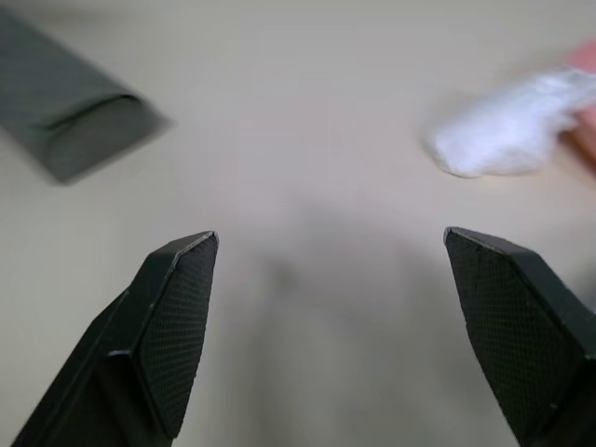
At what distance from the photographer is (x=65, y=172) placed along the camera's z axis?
0.192 meters

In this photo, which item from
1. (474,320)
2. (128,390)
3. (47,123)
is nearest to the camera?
(128,390)

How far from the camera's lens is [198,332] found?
0.085 m

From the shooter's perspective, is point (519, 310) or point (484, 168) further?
point (484, 168)

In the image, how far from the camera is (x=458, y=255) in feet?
0.308

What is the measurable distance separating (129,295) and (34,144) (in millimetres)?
160

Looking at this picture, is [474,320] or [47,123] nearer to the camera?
[474,320]

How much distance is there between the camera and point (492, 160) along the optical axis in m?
0.191

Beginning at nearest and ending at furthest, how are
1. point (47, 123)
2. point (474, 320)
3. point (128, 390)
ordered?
point (128, 390) < point (474, 320) < point (47, 123)

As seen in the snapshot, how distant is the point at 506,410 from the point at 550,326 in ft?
0.075

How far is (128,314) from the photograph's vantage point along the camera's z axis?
0.203ft

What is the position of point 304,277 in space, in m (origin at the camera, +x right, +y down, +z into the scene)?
(0.004, 0.022, 0.144)

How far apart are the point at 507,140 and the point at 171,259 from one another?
0.629 ft

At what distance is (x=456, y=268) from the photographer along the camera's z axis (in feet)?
0.312

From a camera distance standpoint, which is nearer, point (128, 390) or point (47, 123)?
point (128, 390)

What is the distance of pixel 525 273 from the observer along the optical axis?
68mm

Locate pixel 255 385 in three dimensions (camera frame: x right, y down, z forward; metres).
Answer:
(-0.011, 0.049, 0.111)

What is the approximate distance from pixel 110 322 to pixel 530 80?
0.754ft

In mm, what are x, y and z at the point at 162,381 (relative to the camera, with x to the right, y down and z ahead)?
(-23, 28, 65)

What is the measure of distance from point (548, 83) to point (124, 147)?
230 mm

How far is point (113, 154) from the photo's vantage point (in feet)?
0.665

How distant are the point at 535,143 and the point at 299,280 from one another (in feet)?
0.504

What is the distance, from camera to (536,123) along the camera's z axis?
194mm
